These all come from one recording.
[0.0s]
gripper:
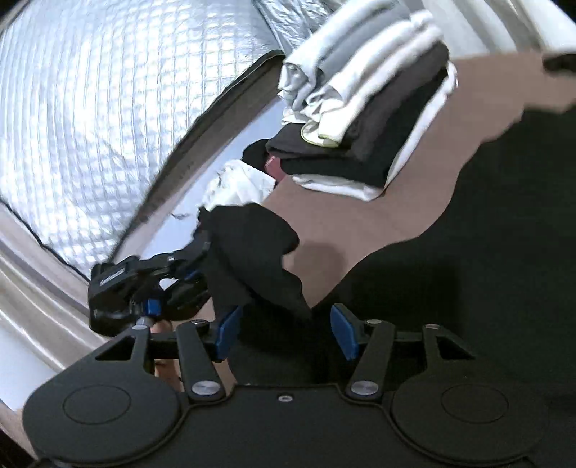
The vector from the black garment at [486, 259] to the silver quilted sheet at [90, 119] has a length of 47.3 inches.
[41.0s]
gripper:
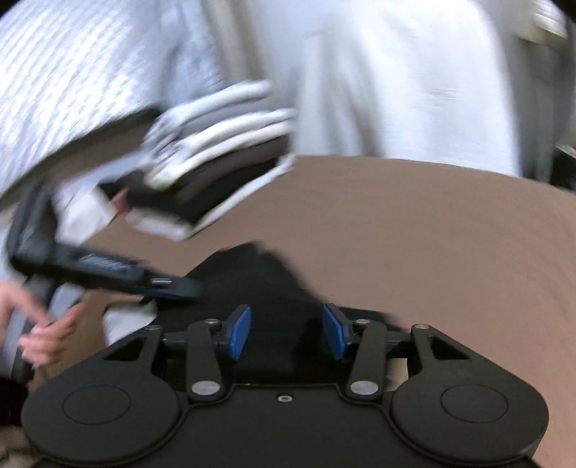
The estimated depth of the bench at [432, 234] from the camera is 13.5 inches.
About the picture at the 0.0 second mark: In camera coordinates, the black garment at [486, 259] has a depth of 7.5 inches.
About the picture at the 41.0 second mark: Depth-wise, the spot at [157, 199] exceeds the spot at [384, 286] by 8.1 inches.
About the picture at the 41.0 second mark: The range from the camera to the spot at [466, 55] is 19.4 inches.
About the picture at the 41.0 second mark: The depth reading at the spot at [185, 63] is 38.8 inches.
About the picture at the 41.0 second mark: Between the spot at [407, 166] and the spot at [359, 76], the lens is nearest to the spot at [407, 166].
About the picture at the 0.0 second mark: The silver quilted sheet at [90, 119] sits 29.2 inches from the camera.
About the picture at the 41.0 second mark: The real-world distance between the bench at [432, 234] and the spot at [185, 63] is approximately 50.4 inches.
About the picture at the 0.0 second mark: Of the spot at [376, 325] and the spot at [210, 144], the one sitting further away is the spot at [210, 144].
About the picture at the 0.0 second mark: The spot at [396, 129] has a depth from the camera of 13.5 inches.
